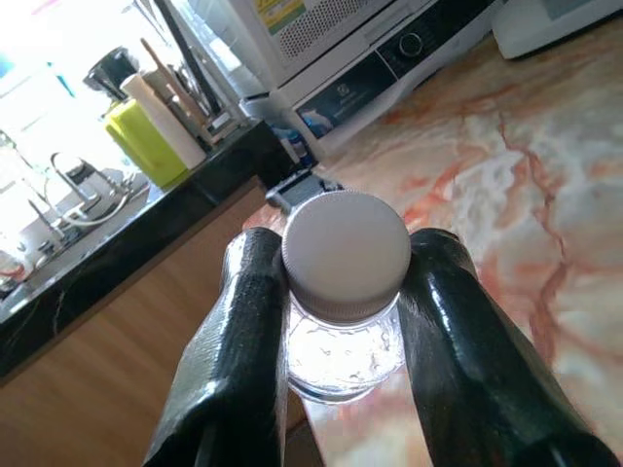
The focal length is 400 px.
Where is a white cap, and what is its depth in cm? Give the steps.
Position in the image: (345, 247)
Opposite edges: (331, 191), (364, 318)
Size in the image = √((364 - 331)² + (318 - 191)²) = 131 px
Actual size ≈ 2.9 cm
Distance = focal length · actual size / size in the image = 400 · 2.9 / 131 = 8.9 cm
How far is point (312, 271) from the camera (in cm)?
8.3
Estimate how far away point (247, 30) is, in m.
0.768
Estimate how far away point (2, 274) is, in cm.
124.7
